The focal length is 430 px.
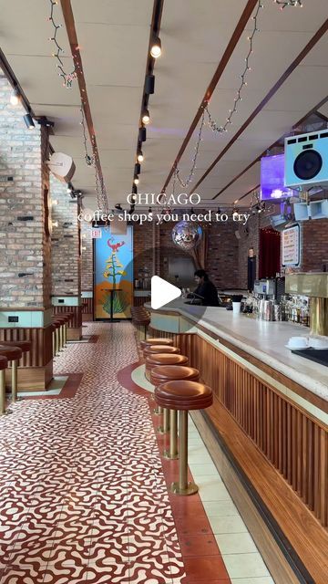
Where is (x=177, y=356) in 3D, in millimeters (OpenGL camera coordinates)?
(117, -571, -3822)

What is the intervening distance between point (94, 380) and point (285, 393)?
408cm

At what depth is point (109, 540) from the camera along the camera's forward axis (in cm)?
232

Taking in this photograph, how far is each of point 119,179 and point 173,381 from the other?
6.57 metres

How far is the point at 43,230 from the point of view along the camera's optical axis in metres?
5.36

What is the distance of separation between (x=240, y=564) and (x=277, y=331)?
1430mm

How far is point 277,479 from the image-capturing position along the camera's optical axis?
7.38ft

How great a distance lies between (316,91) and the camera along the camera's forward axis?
188 inches

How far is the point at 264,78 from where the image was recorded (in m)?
4.46

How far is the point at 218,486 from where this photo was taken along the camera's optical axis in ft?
9.68

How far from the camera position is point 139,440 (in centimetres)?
376

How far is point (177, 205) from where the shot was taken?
1234 centimetres

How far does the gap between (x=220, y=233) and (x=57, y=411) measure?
35.7ft

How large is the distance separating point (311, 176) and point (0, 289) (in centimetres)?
385

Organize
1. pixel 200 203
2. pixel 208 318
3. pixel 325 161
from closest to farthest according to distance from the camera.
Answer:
pixel 325 161
pixel 208 318
pixel 200 203

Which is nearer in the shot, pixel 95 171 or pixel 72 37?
pixel 72 37

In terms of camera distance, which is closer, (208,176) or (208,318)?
(208,318)

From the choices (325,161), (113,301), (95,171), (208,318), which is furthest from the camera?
(113,301)

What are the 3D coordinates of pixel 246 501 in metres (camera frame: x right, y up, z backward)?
(0.46, -1.17, -2.41)

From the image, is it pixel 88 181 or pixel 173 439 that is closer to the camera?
pixel 173 439

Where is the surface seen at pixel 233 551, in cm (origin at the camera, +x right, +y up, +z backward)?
(36, -133, -221)

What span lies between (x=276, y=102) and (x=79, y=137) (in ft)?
9.09

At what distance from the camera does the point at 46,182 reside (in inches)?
220
